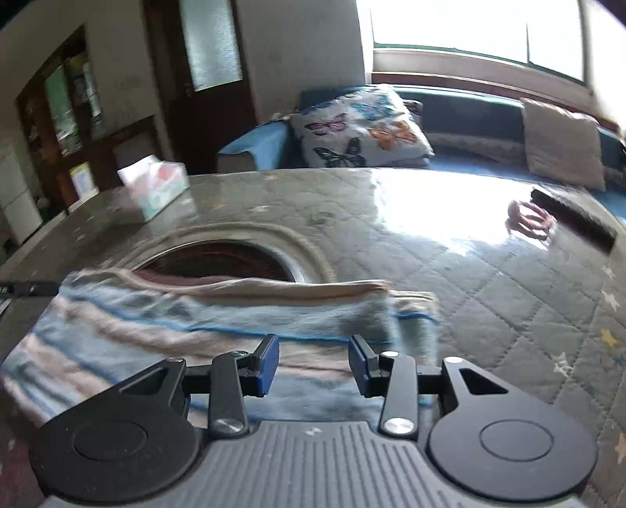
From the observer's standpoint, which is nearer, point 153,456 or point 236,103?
point 153,456

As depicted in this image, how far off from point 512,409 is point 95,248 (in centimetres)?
52.3

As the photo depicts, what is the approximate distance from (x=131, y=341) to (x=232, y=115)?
7.526 feet

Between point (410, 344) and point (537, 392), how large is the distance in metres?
0.10

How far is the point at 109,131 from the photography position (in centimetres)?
209.9

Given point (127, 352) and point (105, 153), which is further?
point (105, 153)

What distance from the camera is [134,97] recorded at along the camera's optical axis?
1863 mm

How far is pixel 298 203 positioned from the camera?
0.38 metres

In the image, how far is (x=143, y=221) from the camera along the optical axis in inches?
16.03

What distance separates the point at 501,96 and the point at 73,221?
2465 mm

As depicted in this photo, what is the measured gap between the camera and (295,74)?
62.44 inches

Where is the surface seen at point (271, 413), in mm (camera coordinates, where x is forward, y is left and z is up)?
(163, 26, -88)

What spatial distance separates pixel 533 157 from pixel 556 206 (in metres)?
1.44

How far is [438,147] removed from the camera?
1499 mm

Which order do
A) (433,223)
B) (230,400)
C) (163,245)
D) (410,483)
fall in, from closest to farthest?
(410,483) < (230,400) < (433,223) < (163,245)

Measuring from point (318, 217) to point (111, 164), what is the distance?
3.03m

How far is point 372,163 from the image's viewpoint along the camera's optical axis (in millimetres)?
1285

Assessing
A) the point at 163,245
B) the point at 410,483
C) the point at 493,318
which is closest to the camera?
the point at 410,483

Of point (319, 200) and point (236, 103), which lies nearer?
point (319, 200)

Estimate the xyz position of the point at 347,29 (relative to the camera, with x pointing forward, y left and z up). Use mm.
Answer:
(1322, -213, 1487)

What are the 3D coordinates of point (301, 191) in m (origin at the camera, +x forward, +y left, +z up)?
(0.411, 0.017, 0.115)

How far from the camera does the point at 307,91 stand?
1.61 m

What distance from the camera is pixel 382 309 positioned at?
7.64 inches
